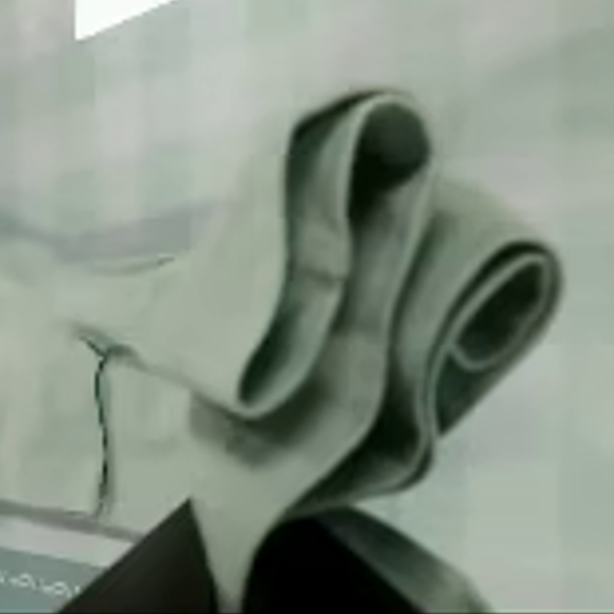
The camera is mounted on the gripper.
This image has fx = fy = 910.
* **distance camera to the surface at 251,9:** 45.3 centimetres
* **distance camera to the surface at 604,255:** 34.3 centimetres
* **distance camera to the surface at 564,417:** 34.9 centimetres
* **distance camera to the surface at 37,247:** 55.3 centimetres
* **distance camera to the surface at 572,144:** 35.2 centimetres
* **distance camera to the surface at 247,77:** 45.3 centimetres
